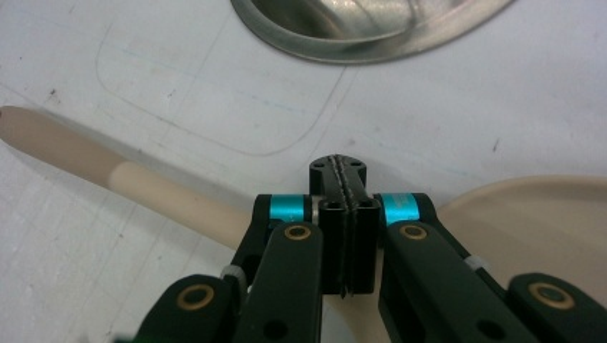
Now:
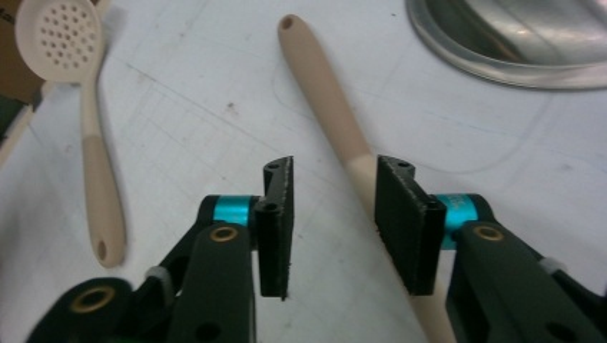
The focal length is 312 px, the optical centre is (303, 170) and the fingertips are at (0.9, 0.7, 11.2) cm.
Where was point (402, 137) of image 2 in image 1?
[217, 120]
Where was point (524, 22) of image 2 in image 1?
out of view
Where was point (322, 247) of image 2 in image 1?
[142, 245]
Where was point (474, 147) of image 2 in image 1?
[279, 127]
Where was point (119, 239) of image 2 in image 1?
out of view
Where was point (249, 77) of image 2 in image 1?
[73, 59]
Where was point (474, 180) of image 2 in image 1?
[276, 162]
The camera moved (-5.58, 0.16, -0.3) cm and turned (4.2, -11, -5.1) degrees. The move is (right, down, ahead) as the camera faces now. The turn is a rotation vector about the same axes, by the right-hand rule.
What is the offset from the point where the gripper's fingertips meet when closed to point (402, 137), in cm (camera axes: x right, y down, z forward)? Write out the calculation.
Same point in image 1: (217, 120)
Lens distortion: small
Corrected for the turn = (217, 120) rotated by (-4.2, 11, 5.1) degrees = (283, 140)
Shift in x = 283 - 402 = -119 px
Pixels from centre = 283 - 303 = -20 px
Depth = (focal length × move right - pixels from centre × move ahead) / shift = (312 × (-5.58) - (-20) × (-0.3)) / (-119) = (-1740.96 - 6) / (-119) = -1746.96 / (-119) = 14.7 cm
Right of the camera = (x - centre x) × depth / focal length = (402 - 303) × 14.7 / 312 = 4.7 cm
Down from the camera = (y - centre y) × depth / focal length = (137 - 170) × 14.7 / 312 = -1.6 cm
From the fingertips = (right, down, depth) - fingertips = (4.7, -1.6, 14.7) - (0.9, 0.7, 11.2) = (3.8, -2.3, 3.5) cm
If I closed now, would that point be between the fingertips? no
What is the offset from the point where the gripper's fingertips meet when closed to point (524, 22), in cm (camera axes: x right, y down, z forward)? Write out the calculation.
Same point in image 1: out of view, so can't triangulate
Depth ≈ 13.0 cm
Right of the camera ≈ 9.3 cm
Down from the camera ≈ -6.3 cm
From the fingertips = (right, down, depth) - fingertips = (9.3, -6.3, 13.0) - (0.9, 0.7, 11.2) = (8.4, -7.0, 1.8) cm
If I closed now, would that point be between the fingertips? no
